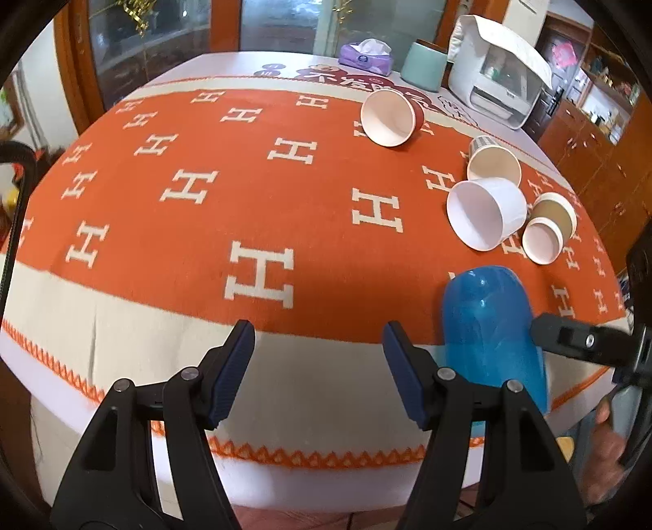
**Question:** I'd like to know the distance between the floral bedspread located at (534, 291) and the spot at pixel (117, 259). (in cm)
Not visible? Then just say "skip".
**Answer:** skip

**Question:** How far into the scene is the translucent blue cup, counting from the camera, in cm? Not visible? Then just say "skip".
**Answer:** 10.9 centimeters

**Question:** Locate the tissue box with one point. Not visible? Then just say "skip".
**Answer:** (365, 59)

**Question:** Estimate the distance from the camera to the orange table cloth located at (253, 196). (in cm)
Not visible? Then just say "skip".
**Answer:** 21.0 centimeters

**Question:** Find the depth of the teal container. (in cm)
Not visible? Then just say "skip".
**Answer:** 47.2 centimeters

